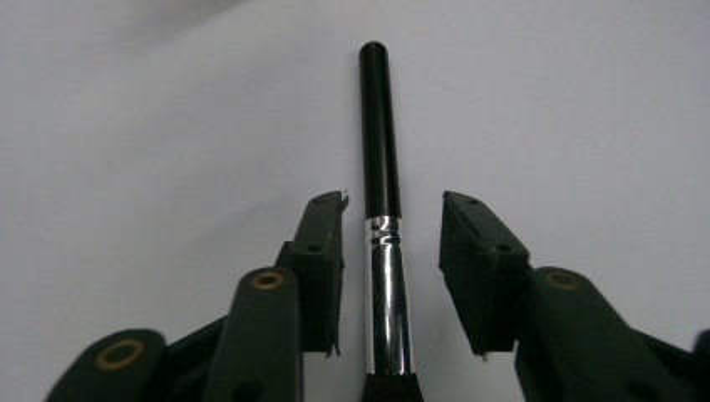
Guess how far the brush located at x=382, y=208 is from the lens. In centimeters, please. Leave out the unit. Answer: 10.8
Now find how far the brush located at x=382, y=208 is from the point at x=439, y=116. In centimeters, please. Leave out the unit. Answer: 5.5
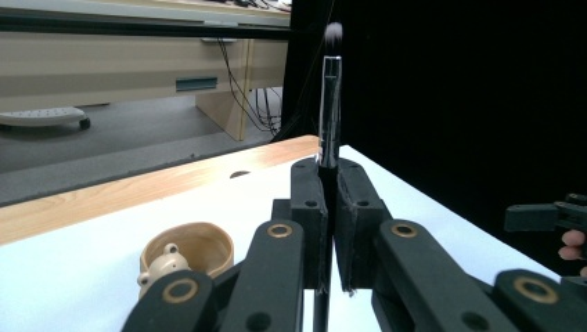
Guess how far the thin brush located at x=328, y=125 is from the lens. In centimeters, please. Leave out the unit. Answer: 9.4
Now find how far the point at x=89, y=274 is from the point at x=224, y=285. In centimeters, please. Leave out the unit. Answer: 32.3
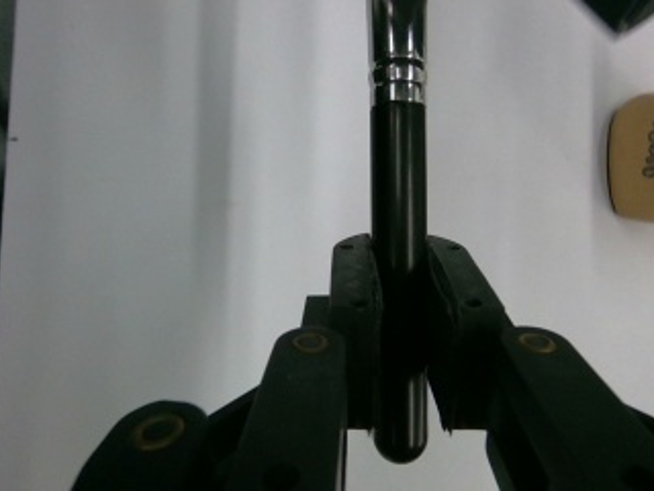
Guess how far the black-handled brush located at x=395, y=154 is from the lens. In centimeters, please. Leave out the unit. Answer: 7.9
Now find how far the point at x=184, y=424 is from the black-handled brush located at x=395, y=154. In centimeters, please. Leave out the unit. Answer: 5.4
